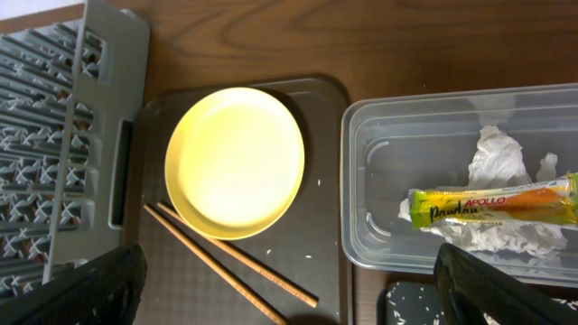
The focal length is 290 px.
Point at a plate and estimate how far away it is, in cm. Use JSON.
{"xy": [236, 159], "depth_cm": 37.5}
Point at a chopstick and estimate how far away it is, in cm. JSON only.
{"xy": [205, 257], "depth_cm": 36.3}
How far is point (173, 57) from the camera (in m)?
0.44
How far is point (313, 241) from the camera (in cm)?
33.1
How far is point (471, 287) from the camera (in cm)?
7.7
